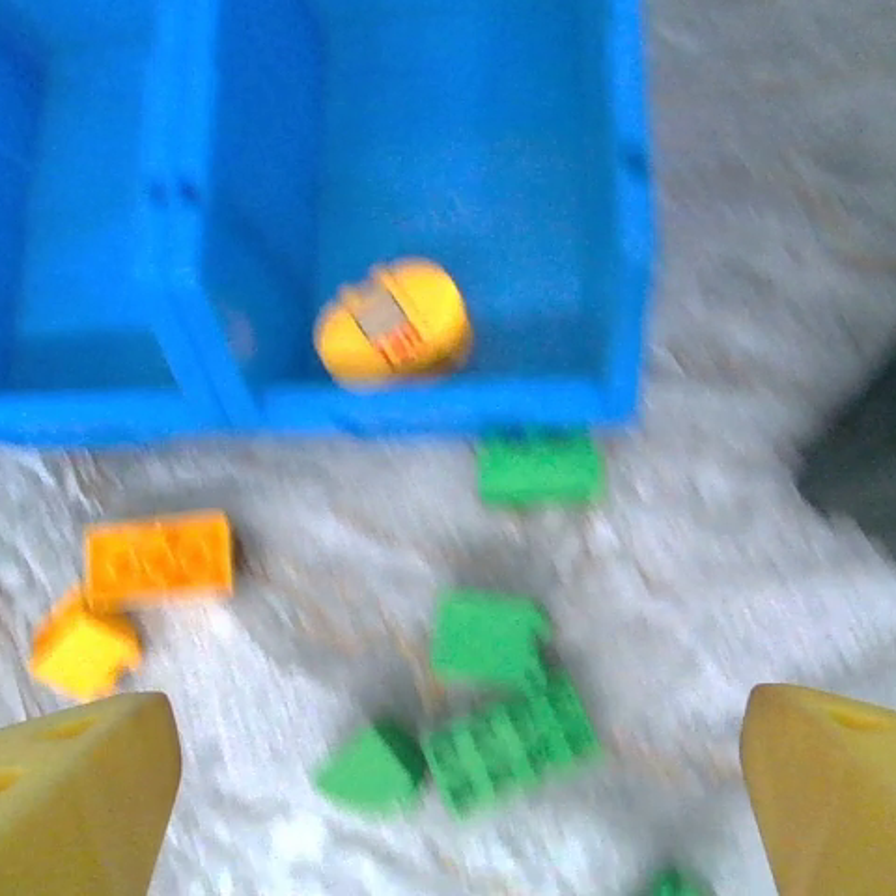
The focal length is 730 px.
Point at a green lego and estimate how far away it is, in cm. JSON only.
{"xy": [374, 773], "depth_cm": 27.1}
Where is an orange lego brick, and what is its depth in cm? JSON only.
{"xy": [163, 559], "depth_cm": 30.7}
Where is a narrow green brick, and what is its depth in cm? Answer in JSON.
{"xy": [549, 467], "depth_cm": 28.2}
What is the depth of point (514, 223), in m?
0.335
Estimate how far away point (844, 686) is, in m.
0.285
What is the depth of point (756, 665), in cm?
29.0
